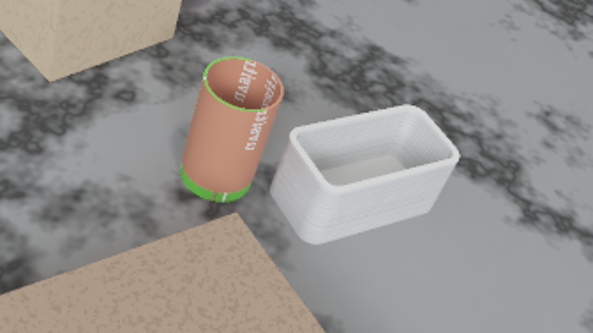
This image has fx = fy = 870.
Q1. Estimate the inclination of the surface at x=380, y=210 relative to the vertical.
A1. 0 deg

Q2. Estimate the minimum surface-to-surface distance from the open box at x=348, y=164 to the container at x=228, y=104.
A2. 0.8 cm

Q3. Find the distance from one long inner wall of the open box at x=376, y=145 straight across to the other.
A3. 3.0 cm

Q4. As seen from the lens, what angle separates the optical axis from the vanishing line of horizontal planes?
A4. 43 deg

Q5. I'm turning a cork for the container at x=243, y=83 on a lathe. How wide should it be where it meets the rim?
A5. 2.9 cm

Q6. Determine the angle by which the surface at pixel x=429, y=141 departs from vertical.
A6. 1 deg

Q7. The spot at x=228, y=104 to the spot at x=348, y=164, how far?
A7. 8.7 cm

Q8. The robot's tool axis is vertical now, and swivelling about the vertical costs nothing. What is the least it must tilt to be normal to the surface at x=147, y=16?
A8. 90 deg

